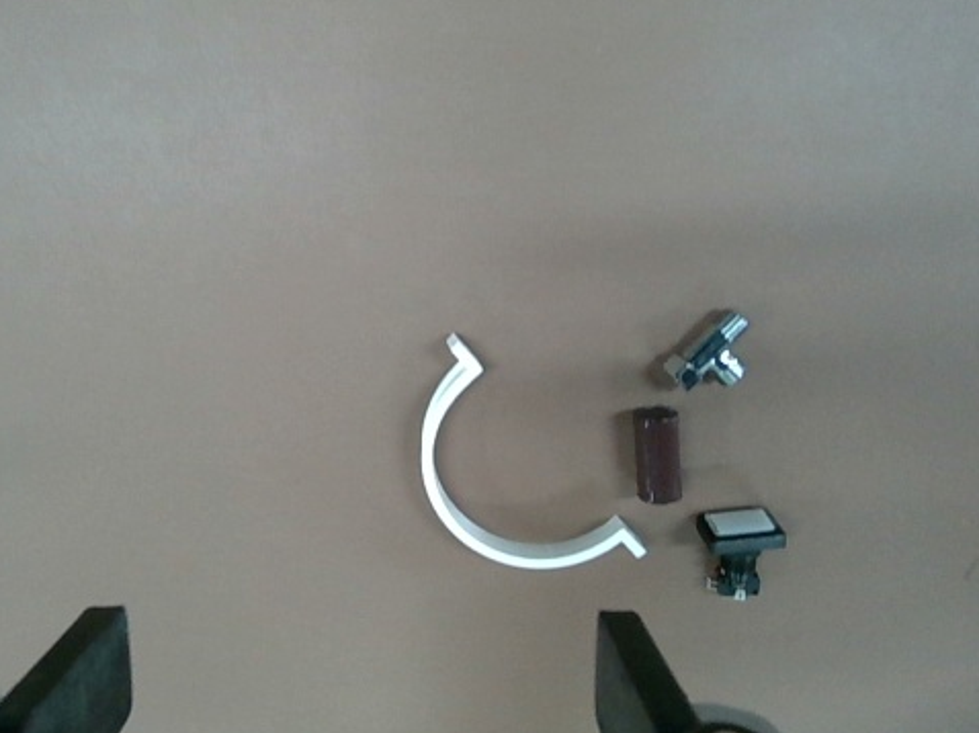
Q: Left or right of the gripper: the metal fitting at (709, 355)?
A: right
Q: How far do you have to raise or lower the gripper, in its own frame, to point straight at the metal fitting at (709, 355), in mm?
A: up by 31
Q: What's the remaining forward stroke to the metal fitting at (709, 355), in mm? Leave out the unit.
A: 352
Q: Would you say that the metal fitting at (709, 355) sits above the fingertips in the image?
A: yes
